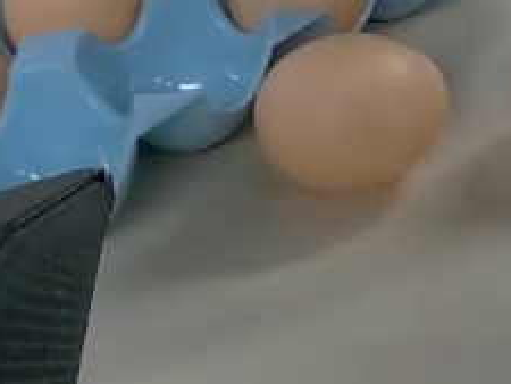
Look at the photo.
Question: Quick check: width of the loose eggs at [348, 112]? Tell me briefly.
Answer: A grasp on the loose eggs at [348, 112] requires a jaw opening of about 0.048 m.

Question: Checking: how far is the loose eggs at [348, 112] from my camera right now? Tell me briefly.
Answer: Seen from the camera, the loose eggs at [348, 112] lies at a depth of 0.211 m.

